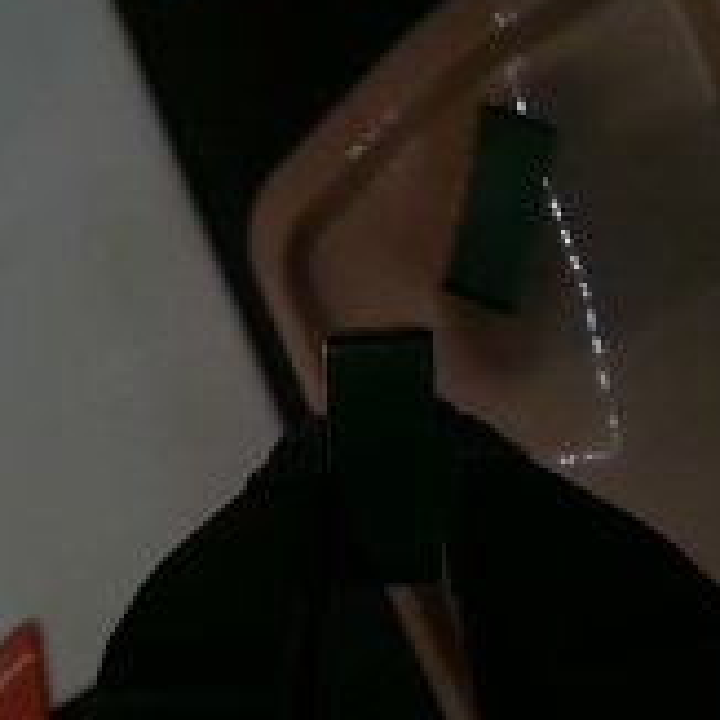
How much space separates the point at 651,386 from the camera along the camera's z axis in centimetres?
20.7

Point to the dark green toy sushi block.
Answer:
(377,413)

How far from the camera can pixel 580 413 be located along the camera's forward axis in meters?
0.21

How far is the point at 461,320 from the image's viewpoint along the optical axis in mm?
210

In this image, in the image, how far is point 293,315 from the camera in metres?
0.20

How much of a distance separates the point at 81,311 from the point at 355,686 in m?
0.12

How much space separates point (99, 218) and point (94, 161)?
0.52 inches

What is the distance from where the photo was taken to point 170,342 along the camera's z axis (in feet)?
0.71

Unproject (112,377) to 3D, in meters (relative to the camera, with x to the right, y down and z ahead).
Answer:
(-0.079, 0.004, 0.218)

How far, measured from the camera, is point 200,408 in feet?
0.71

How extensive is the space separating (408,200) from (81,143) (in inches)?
4.02

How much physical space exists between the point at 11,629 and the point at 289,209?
0.466ft

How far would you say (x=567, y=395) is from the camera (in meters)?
0.21

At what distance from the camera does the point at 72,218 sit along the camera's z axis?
215 mm

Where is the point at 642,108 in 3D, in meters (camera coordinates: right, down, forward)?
(0.081, -0.054, 0.199)
